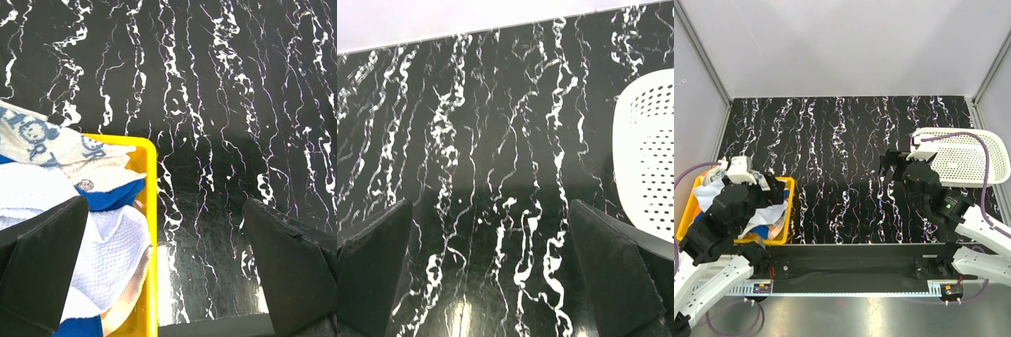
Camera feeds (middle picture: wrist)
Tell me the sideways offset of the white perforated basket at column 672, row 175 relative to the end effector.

right by 0.251 m

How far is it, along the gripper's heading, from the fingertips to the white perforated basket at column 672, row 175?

0.156 m

